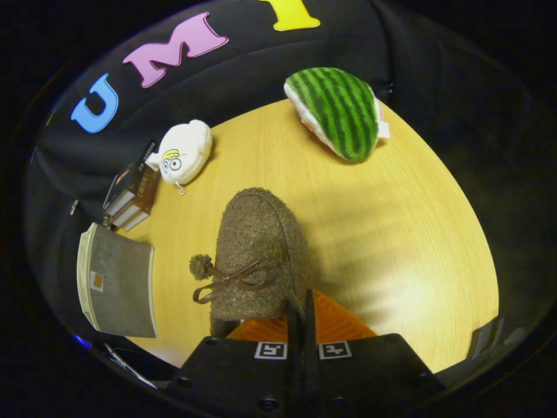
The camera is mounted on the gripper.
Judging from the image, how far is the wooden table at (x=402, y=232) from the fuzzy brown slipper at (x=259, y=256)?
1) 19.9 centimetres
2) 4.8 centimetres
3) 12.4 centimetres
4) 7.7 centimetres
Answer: 1
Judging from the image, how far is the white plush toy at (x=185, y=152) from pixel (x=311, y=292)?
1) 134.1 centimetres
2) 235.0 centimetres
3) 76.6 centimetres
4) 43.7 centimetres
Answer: 4
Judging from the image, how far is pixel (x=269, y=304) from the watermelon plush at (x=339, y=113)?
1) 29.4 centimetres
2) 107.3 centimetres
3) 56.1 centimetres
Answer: 1
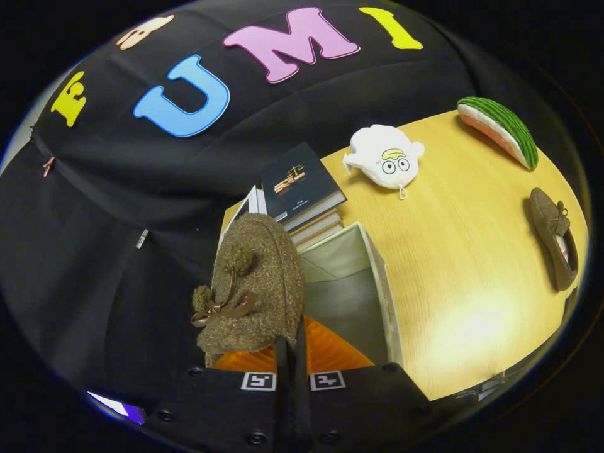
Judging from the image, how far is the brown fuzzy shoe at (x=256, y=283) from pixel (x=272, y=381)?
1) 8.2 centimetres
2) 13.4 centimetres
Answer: 1
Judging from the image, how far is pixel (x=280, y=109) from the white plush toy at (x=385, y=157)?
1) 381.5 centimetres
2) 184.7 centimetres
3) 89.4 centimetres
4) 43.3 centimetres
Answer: 4
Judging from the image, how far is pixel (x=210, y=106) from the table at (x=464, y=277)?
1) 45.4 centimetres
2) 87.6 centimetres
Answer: 2
